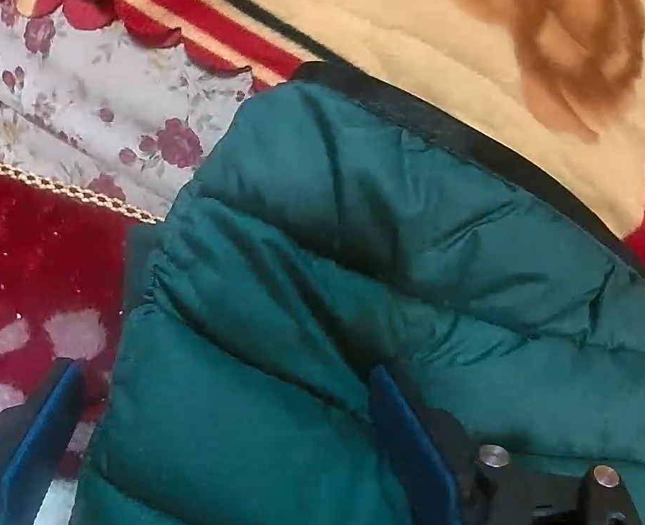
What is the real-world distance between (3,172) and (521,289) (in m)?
0.239

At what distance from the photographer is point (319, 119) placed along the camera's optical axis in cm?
11.9

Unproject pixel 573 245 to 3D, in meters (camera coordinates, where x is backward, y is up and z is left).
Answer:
(-0.126, 0.005, -0.083)

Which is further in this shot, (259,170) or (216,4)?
(216,4)

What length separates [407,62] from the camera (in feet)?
0.614

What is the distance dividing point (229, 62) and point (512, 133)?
0.142 meters

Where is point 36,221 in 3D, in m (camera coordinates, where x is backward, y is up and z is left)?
(-0.178, 0.020, 0.137)

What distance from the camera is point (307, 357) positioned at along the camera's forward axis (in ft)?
0.375

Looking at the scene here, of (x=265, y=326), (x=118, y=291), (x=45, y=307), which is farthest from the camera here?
(x=118, y=291)

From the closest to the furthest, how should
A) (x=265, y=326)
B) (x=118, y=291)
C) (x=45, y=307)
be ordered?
(x=265, y=326), (x=45, y=307), (x=118, y=291)

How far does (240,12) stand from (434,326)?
0.152 m

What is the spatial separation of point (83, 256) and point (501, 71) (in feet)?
0.734

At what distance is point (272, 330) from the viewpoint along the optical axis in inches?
4.42

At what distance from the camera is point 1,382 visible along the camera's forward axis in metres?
0.127

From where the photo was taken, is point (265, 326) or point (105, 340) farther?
point (105, 340)

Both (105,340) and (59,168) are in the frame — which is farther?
(59,168)

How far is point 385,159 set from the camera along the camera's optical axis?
119mm

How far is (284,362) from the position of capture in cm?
11.3

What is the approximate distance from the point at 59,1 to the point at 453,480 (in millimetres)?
241

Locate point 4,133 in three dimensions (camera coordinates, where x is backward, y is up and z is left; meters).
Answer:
(-0.183, 0.072, 0.168)

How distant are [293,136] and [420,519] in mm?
101

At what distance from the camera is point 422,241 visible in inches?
4.81

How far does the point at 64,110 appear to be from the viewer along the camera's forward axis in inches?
7.11
